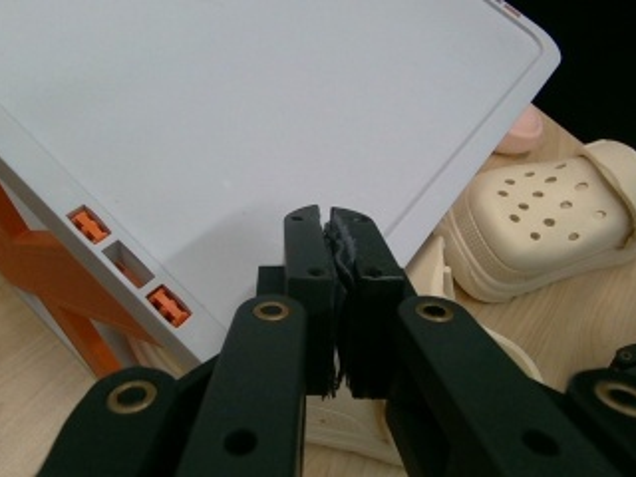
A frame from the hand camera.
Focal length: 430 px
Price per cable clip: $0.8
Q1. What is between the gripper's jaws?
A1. Some dark, fabric-like material

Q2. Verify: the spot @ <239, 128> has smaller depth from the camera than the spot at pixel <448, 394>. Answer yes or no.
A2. No.

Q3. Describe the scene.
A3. A dark gripper reaches over a white panel with orange parts, which stands above a light wood-look surface. Cream shoes with holes in the top are to the right and partly hidden below, and a bit of something pink shows behind the panel. The top right corner is dark.

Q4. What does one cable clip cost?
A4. $0.8

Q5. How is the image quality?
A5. The image is somewhat soft and grainy, with dim but even lighting.

